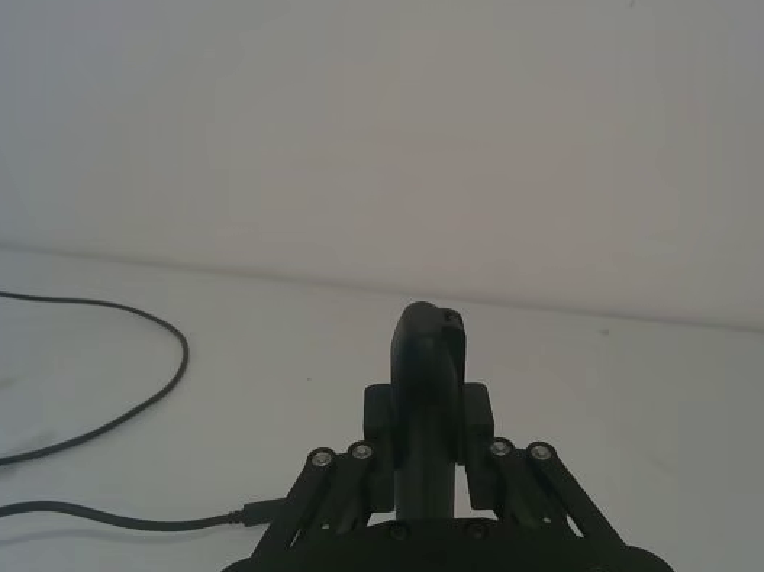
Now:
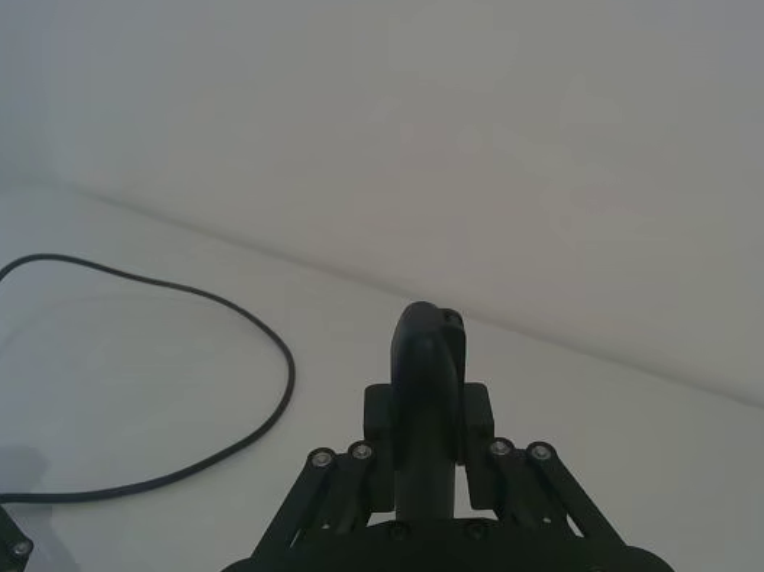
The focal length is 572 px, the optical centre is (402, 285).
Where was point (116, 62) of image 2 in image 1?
out of view
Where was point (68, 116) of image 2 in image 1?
out of view
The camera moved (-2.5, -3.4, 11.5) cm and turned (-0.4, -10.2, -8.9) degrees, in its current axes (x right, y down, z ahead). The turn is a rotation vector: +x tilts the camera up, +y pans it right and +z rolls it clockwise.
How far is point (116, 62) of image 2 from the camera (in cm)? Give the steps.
Match in image 1: out of view, so can't triangulate
Depth ≈ 60.2 cm
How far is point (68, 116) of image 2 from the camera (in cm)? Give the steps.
Match in image 1: out of view, so can't triangulate
Depth ≈ 66.8 cm
